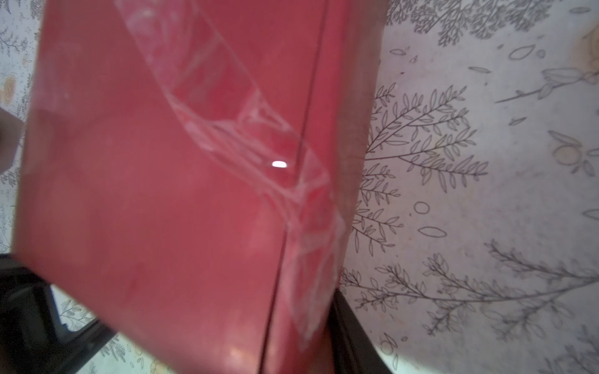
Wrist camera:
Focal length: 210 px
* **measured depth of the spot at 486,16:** 9.6 cm.
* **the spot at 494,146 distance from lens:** 9.3 cm.
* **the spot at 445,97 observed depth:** 10.1 cm.
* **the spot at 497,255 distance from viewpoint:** 9.1 cm.
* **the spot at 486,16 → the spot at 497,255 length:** 10.1 cm.
